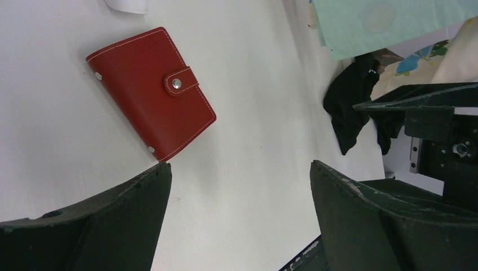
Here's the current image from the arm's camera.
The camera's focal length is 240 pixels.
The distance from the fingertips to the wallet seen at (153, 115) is 10.5 centimetres.
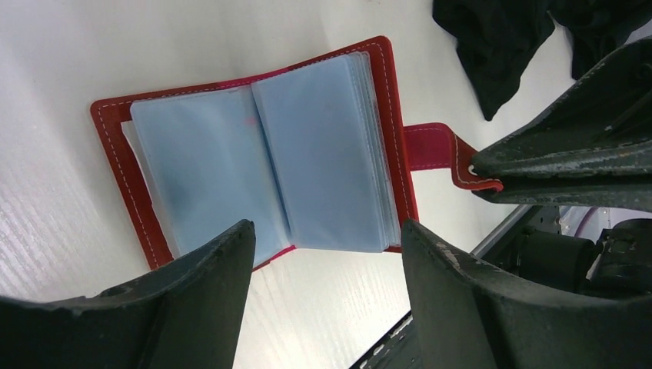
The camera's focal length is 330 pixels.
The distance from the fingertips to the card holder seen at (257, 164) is 5.8 centimetres.
